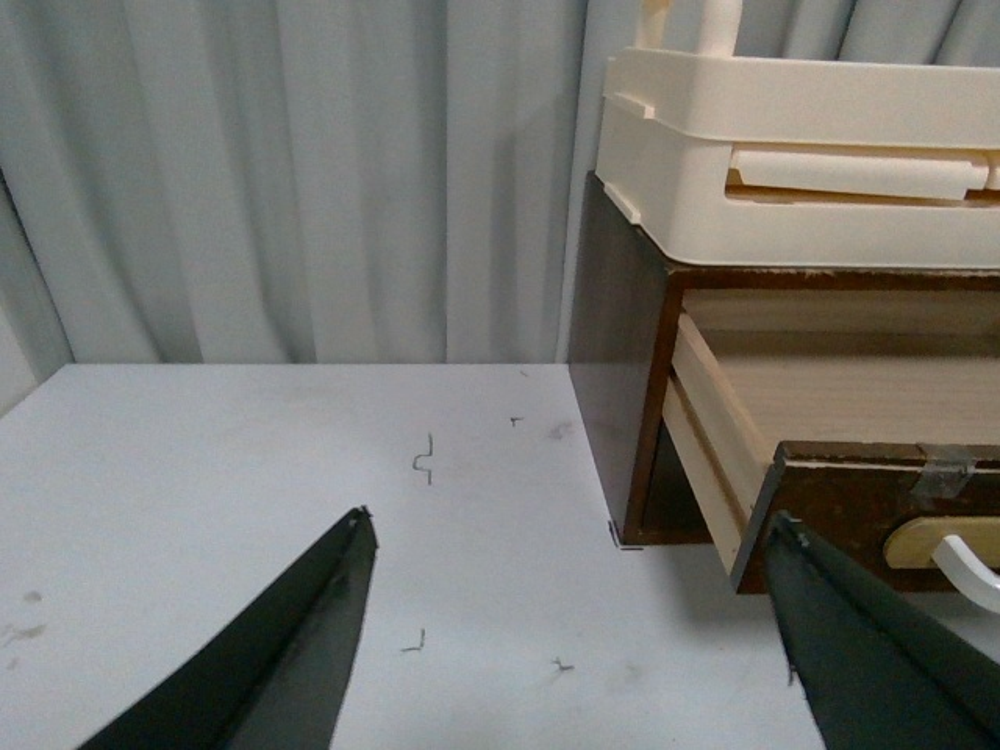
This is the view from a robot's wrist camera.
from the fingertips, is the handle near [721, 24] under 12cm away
nope
